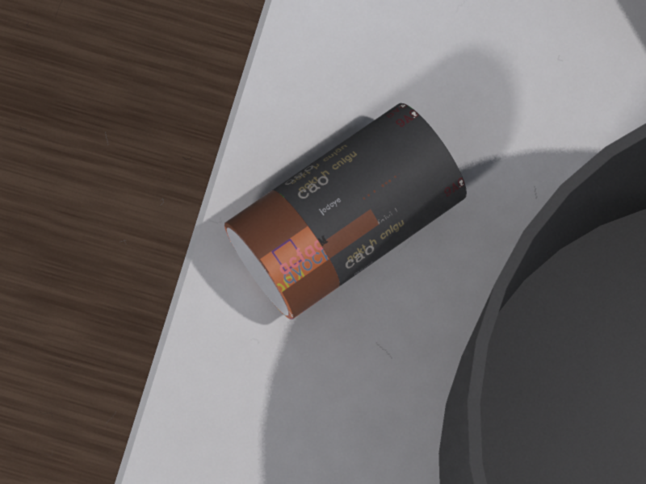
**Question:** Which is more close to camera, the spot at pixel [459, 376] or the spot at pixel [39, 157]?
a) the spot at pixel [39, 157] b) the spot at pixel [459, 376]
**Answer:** b) the spot at pixel [459, 376]

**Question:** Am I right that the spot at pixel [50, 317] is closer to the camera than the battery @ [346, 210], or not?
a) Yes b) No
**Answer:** b) No

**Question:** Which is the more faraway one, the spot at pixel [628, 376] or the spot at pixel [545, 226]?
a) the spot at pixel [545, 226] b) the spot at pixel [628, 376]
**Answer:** b) the spot at pixel [628, 376]

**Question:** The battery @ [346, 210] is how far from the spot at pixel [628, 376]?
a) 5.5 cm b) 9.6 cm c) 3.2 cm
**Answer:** b) 9.6 cm

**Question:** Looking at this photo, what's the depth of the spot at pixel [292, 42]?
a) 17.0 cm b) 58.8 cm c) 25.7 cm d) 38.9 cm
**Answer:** b) 58.8 cm

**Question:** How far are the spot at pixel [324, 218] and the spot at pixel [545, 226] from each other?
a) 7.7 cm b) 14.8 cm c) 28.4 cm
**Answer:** a) 7.7 cm

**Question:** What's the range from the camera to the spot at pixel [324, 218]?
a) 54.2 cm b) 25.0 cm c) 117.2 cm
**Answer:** a) 54.2 cm

